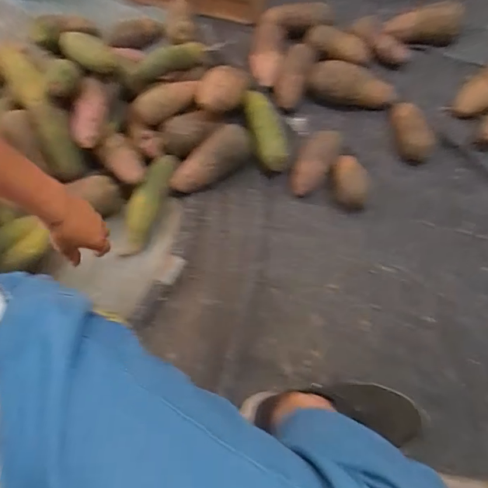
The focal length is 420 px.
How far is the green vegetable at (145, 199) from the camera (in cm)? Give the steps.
Edges: (166, 154), (123, 256)
Actual size ≈ 20.4 cm
Apparent size = sqrt((166 - 123)^2 + (256 - 154)^2) = 111 px
Depth = focal length * actual size / apparent size = 420 * 20.4 / 111 = 77.2 cm
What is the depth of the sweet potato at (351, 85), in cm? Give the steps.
Edges: (309, 75), (397, 97)
Actual size ≈ 18.0 cm
Apparent size = sqrt((397 - 309)^2 + (97 - 75)^2) = 91 px
Depth = focal length * actual size / apparent size = 420 * 18.0 / 91 = 83.1 cm
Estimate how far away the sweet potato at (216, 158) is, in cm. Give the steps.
Edges: (178, 192), (246, 129)
Actual size ≈ 17.1 cm
Apparent size = sqrt((246 - 178)^2 + (192 - 129)^2) = 93 px
Depth = focal length * actual size / apparent size = 420 * 17.1 / 93 = 77.2 cm
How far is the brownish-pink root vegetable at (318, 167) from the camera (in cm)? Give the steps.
Edges: (332, 130), (294, 195)
Actual size ≈ 14.0 cm
Apparent size = sqrt((332 - 294)^2 + (195 - 130)^2) = 75 px
Depth = focal length * actual size / apparent size = 420 * 14.0 / 75 = 78.4 cm
